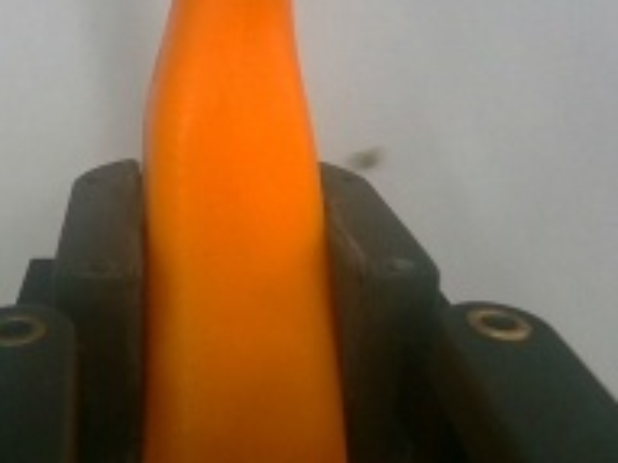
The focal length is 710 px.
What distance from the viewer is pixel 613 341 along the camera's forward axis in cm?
16.3

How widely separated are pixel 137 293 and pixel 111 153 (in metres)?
0.095

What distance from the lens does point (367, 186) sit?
0.101 m

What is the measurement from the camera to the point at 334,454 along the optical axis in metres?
0.079

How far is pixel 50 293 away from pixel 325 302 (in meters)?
0.034

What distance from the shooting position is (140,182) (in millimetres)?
98

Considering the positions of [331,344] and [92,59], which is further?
[92,59]

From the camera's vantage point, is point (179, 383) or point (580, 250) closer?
point (179, 383)

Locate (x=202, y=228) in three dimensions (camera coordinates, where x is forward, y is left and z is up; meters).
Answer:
(0.085, 0.013, 0.000)

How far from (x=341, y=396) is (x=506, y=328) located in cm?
1.9

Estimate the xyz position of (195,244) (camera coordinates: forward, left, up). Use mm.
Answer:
(84, 14, -2)

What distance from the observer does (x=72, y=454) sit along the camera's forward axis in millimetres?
55

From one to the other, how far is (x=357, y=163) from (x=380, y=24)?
0.041 m

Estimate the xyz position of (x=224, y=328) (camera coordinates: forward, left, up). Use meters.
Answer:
(0.080, 0.010, -0.011)

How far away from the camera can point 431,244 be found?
165 millimetres

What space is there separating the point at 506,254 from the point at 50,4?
128mm

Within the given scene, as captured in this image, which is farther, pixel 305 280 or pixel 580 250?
pixel 580 250

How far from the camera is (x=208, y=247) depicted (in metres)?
0.084

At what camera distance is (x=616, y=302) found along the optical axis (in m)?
0.166

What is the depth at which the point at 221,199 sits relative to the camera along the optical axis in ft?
0.282
